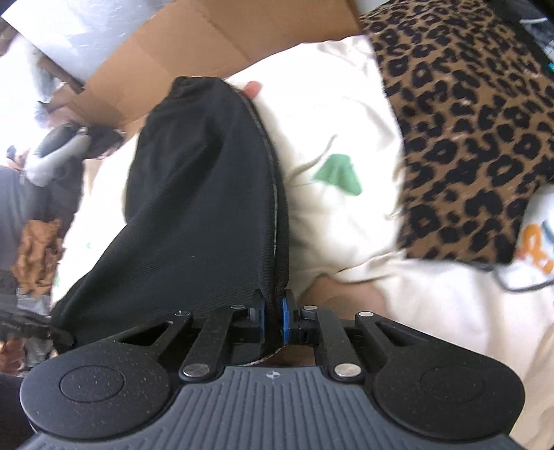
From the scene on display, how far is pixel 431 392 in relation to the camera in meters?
0.043

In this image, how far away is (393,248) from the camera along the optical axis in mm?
185

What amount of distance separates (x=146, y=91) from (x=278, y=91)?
0.467 meters

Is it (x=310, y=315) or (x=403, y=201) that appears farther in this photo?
(x=403, y=201)

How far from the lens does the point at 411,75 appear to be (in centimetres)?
16.1

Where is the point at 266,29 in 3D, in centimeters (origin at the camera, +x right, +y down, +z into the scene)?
(-1.3, -34.9, 32.7)

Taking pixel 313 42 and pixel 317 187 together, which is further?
pixel 313 42

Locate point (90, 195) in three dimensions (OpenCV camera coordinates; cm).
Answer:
(-49.2, -11.3, 55.4)

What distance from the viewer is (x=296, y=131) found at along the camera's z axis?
0.941ft

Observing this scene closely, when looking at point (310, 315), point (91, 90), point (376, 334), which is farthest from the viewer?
point (91, 90)

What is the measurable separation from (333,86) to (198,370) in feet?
1.057

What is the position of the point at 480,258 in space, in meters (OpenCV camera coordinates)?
(0.137, 0.014, 0.130)

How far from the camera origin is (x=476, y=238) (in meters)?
0.134

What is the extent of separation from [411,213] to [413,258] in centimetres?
3.4

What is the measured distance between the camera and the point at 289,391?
0.169ft

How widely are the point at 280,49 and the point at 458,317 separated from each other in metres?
0.466

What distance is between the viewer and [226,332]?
0.253 ft

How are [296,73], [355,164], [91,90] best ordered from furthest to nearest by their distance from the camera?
[91,90]
[296,73]
[355,164]

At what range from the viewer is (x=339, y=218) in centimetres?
22.3

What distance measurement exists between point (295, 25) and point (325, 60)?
105 millimetres

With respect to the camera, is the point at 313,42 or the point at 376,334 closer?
the point at 376,334

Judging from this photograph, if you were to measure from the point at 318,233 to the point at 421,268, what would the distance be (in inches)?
3.76

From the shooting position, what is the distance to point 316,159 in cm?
26.1
